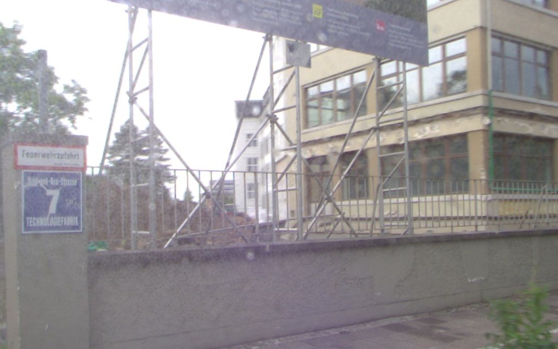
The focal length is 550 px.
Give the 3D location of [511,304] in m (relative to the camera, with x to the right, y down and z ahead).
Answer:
(3.26, 1.77, 8.05)

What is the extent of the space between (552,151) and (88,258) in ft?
90.2

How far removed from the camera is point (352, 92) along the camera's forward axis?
3054 cm

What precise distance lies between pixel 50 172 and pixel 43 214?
34cm

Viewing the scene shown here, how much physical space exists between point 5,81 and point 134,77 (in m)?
24.8

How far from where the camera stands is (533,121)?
26.6 m

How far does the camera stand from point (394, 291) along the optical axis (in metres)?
6.93

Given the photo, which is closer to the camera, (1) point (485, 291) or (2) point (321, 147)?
(1) point (485, 291)

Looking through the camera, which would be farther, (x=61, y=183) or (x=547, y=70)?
(x=547, y=70)

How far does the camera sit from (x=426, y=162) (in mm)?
26644

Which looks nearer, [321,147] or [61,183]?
[61,183]

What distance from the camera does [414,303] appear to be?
714 centimetres

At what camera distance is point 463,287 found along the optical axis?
7.75 m

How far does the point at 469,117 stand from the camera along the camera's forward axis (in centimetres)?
2467

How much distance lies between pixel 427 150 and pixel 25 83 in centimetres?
2217

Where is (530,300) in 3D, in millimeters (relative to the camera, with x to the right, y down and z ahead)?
(3662, 1782, 8389)

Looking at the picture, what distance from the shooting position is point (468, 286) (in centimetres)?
781

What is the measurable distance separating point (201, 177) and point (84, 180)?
51.3 inches

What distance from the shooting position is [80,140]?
15.0ft

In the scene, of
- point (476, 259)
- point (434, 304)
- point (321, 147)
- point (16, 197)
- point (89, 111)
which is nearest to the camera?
point (16, 197)

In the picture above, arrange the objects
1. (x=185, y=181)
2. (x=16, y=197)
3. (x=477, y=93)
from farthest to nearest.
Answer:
(x=477, y=93), (x=185, y=181), (x=16, y=197)

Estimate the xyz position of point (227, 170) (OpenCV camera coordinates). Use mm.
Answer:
(-663, -52, 6955)

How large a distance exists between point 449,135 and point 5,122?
21140 mm
